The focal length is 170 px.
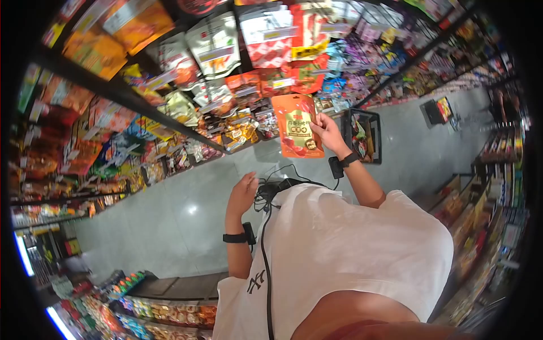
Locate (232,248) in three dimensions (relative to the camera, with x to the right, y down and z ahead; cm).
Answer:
(-10.6, 21.2, 42.7)

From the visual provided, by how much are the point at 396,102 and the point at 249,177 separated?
5.146 feet

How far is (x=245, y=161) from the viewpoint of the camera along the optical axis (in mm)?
1495

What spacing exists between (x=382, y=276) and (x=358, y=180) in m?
0.320

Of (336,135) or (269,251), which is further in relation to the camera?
(336,135)

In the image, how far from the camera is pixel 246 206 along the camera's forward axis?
18.29 inches

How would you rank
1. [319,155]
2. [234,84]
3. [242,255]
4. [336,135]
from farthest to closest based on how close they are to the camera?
[234,84] → [319,155] → [336,135] → [242,255]

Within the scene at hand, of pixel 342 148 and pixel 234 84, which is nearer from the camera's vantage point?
pixel 342 148

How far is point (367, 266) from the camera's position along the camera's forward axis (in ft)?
0.568

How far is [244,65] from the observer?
617 mm

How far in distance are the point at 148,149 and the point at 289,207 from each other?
3.499 ft

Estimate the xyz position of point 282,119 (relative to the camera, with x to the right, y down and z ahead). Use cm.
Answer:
(3.4, -15.7, 53.8)

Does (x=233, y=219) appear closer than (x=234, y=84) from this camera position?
Yes

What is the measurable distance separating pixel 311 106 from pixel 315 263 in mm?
400

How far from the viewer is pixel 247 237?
1.543ft

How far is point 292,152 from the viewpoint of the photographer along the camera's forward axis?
592mm

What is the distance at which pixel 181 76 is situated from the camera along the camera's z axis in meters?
0.517

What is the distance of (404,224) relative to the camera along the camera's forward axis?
20.8 cm

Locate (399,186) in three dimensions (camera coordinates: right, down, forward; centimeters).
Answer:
(130.1, 17.1, 141.3)

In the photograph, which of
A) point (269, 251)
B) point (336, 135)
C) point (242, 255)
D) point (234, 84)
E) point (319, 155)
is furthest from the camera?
point (234, 84)

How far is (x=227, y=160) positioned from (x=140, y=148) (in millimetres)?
731

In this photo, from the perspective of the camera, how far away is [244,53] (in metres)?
0.571

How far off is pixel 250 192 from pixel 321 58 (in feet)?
2.194
